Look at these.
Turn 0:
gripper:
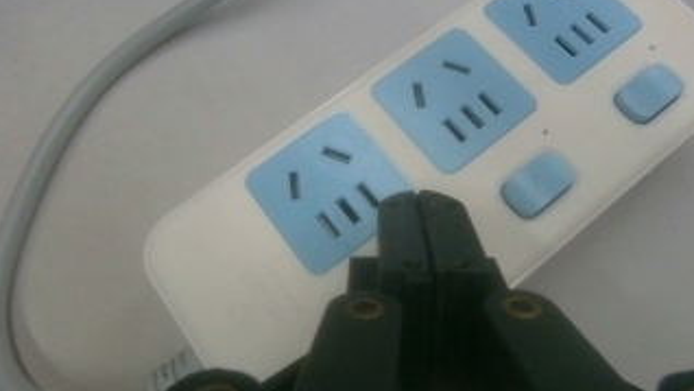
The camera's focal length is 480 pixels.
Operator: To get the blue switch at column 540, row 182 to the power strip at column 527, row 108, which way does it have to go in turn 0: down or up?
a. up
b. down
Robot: a. up
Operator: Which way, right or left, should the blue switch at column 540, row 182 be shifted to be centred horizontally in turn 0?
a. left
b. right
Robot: a. left
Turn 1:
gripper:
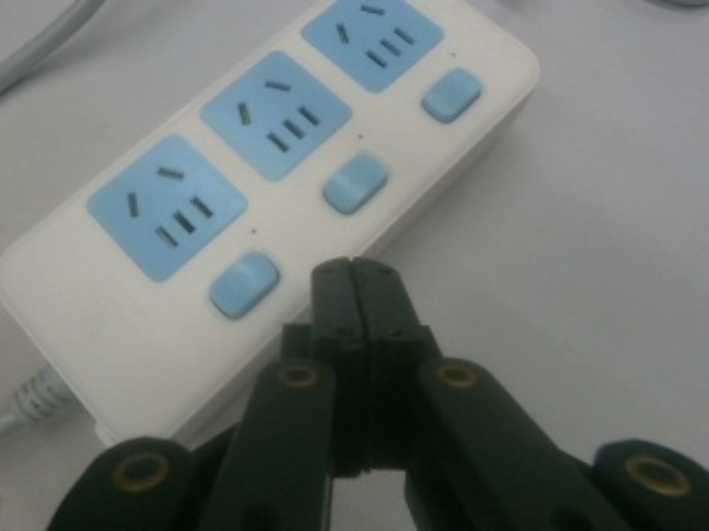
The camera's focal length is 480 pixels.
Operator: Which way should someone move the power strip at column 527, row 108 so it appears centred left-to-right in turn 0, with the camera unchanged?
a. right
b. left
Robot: b. left
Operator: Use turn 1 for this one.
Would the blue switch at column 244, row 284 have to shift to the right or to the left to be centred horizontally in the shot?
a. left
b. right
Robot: b. right
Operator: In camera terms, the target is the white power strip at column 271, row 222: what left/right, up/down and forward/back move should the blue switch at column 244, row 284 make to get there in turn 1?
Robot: Right: 7 mm / up: 17 mm / forward: 6 mm
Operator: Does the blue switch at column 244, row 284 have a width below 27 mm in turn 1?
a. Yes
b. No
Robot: a. Yes
